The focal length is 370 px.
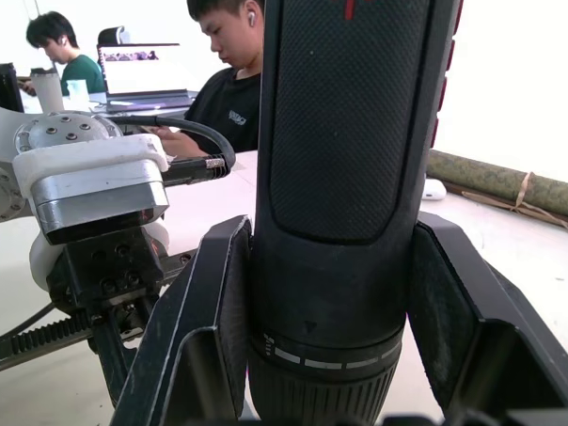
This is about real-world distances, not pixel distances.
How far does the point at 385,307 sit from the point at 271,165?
0.128ft

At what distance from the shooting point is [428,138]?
7.0 centimetres

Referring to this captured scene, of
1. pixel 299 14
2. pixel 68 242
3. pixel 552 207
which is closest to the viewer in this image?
pixel 299 14

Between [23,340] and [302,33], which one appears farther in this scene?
[23,340]

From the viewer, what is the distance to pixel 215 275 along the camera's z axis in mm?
69

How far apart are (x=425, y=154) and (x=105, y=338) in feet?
0.46

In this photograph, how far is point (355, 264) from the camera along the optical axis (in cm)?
7.4

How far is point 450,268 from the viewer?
0.213 ft

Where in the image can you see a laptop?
[150, 70]

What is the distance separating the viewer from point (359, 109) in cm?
6.5

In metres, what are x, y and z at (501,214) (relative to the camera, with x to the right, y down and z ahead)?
(0.313, 0.003, 0.521)

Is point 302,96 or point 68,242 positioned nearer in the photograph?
point 302,96

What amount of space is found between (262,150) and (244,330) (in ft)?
0.13

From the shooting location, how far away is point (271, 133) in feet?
0.24

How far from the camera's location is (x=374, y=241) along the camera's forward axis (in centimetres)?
7.3

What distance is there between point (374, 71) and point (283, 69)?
1.7 cm

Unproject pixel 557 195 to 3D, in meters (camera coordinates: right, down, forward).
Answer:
(0.371, -0.024, 0.488)

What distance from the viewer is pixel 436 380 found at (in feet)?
0.23
